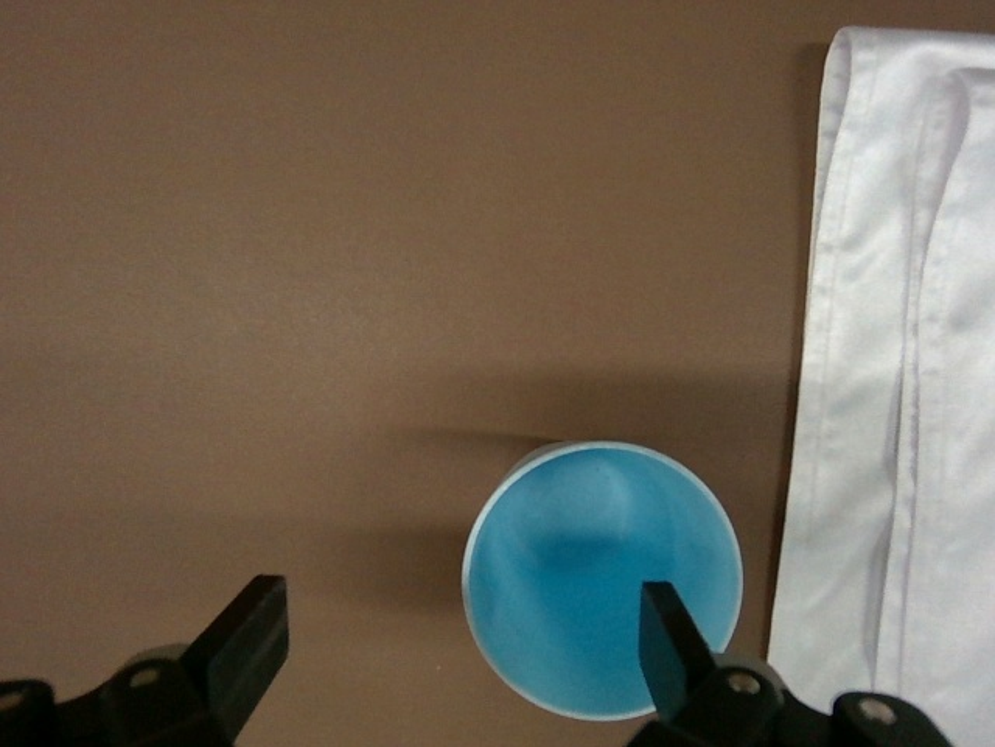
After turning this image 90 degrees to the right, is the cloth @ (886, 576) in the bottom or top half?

Bottom

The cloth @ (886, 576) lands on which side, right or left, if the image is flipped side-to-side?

Left

